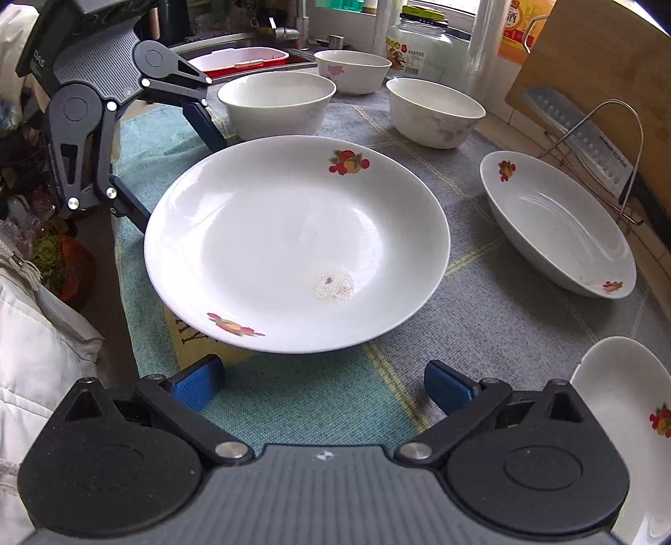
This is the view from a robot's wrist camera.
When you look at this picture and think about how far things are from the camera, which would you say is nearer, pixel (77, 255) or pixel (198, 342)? Pixel (198, 342)
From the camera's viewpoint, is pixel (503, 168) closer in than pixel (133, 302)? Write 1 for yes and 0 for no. 0
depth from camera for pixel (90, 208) Approximately 14.5 cm
